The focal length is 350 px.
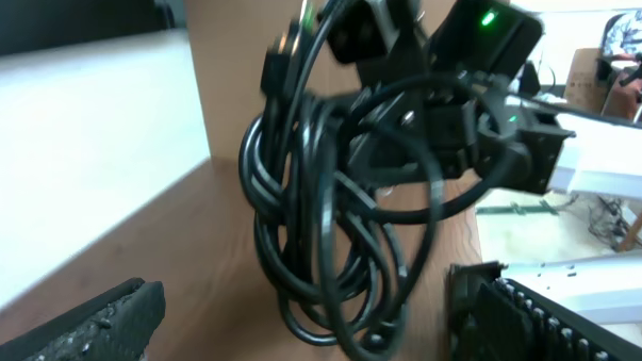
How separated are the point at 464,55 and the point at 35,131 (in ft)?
2.40

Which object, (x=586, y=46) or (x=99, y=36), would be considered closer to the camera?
(x=99, y=36)

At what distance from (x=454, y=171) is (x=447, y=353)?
1.283ft

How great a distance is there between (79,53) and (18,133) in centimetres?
20.3

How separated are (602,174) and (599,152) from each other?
0.02m

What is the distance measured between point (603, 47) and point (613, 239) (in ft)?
7.99

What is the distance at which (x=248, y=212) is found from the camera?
848 mm

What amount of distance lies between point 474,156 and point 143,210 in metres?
0.85

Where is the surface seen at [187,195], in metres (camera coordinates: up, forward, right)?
(-0.040, 0.933, -0.360)

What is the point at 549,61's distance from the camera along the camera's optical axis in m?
3.84

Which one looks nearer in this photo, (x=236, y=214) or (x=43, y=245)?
(x=43, y=245)

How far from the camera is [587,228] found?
90.70 inches

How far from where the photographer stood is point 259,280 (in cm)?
64.4

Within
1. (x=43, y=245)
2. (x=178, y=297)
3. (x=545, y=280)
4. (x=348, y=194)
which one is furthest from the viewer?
(x=43, y=245)

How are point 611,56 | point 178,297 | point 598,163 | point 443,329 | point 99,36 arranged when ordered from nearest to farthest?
1. point 598,163
2. point 443,329
3. point 178,297
4. point 99,36
5. point 611,56

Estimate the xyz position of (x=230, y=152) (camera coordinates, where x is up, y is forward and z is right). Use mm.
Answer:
(89, 1115, -292)

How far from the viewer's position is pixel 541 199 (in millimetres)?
2647

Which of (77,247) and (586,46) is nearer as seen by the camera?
(77,247)

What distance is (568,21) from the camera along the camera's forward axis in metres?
3.64

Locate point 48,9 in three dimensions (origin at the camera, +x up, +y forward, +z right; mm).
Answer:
(356, 708, -567)

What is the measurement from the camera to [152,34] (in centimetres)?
88.4

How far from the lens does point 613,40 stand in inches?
135.24

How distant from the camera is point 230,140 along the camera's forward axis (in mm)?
1094
